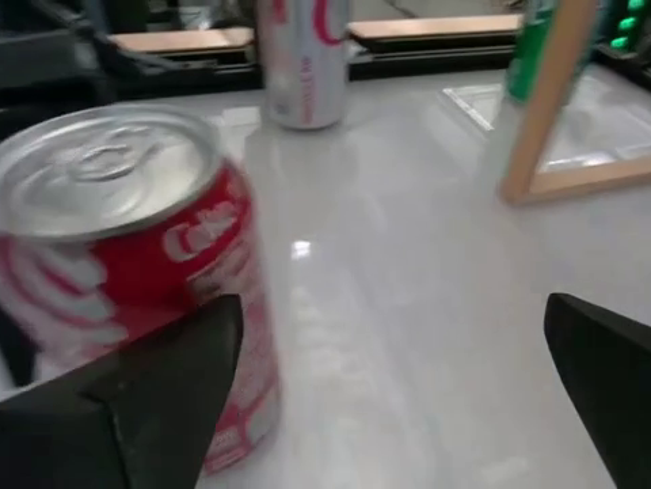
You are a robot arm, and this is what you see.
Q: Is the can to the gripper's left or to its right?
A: left
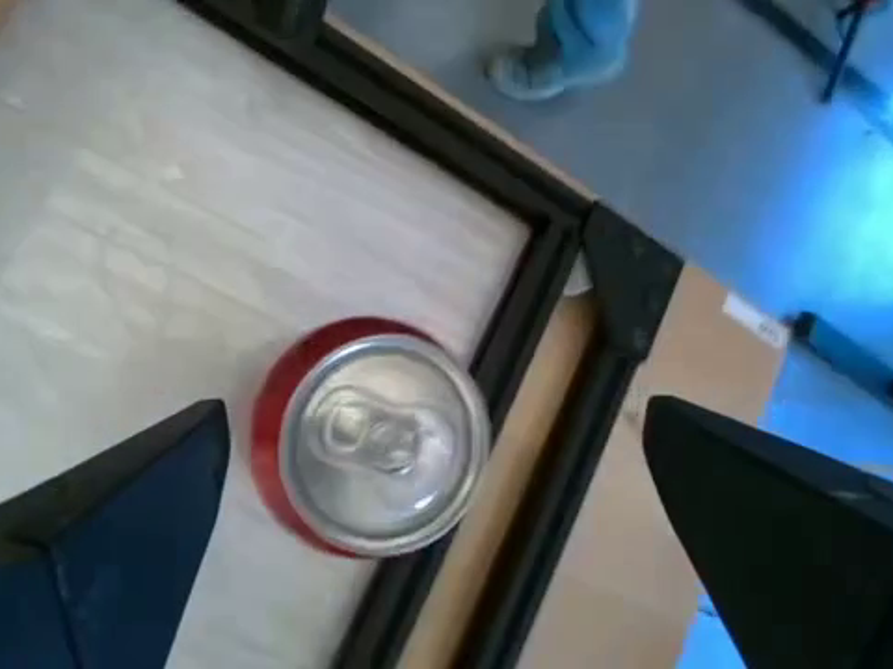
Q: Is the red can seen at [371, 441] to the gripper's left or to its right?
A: left
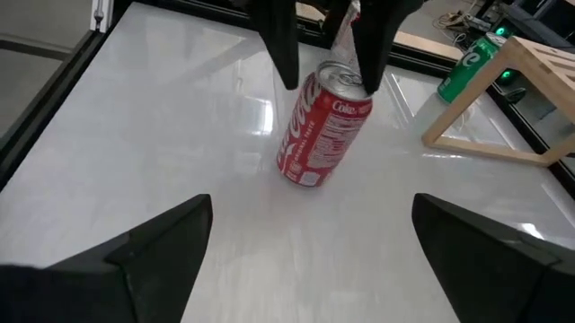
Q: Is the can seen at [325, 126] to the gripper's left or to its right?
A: right
